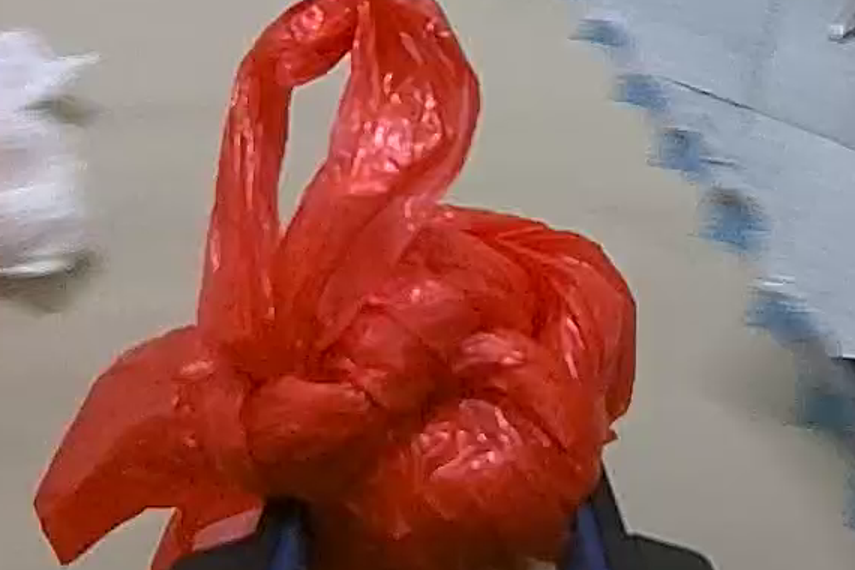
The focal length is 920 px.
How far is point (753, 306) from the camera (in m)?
0.279
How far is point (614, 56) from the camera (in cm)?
35.6
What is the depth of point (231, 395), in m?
0.106
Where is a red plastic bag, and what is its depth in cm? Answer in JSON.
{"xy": [422, 369], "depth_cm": 10.3}
